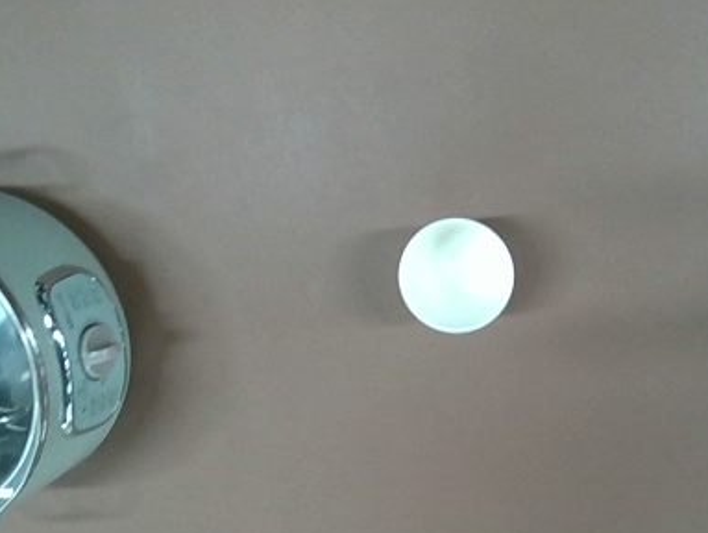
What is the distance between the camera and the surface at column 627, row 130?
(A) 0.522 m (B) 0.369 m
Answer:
A
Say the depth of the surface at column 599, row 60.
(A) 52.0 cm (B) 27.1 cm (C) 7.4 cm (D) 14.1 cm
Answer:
A
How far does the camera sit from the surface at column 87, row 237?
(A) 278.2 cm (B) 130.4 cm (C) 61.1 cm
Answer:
C
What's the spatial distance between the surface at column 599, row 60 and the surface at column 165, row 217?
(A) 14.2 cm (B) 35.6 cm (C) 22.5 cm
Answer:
B
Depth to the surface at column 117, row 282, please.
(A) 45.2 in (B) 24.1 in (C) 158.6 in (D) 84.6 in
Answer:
B
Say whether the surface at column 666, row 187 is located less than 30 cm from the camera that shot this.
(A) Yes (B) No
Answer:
B
